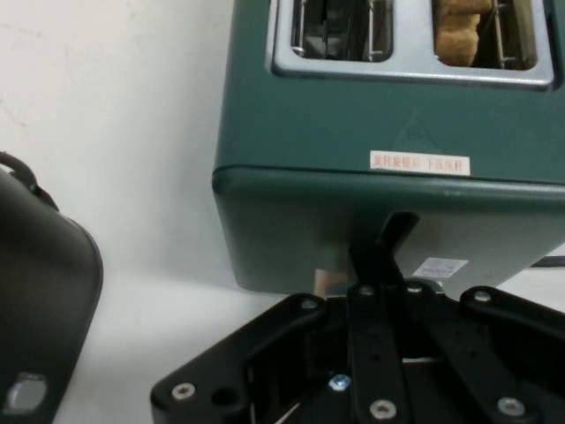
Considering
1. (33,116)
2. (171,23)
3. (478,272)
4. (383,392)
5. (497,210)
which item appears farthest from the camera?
(171,23)

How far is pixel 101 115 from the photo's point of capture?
35.7cm

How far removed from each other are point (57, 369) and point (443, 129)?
8.79 inches

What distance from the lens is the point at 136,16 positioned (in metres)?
0.39

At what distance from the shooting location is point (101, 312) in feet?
1.01

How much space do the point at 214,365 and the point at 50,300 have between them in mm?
167

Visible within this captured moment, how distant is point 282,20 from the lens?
186 millimetres

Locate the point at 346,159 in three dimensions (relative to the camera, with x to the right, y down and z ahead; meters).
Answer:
(0.020, -0.016, 0.165)

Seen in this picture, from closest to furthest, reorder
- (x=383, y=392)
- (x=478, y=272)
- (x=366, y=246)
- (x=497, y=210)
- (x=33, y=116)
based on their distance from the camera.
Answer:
(x=383, y=392) → (x=497, y=210) → (x=366, y=246) → (x=478, y=272) → (x=33, y=116)

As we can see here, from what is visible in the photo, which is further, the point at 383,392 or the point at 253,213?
the point at 253,213

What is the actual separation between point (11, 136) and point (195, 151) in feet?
0.40

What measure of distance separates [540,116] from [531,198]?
28mm

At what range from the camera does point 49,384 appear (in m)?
0.27

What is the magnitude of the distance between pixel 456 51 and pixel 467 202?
6.1 centimetres

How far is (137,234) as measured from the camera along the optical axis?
0.33 meters

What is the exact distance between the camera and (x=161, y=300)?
12.23 inches

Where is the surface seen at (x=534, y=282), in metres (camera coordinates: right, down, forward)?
(0.147, 0.042, 0.315)

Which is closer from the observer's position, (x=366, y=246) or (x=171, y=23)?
(x=366, y=246)

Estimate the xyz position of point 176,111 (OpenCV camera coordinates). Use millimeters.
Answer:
(-71, -67, 358)

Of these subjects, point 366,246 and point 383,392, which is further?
point 366,246

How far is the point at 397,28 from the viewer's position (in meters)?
0.18

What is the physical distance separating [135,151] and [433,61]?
0.22m

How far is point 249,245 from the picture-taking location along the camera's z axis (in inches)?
8.56
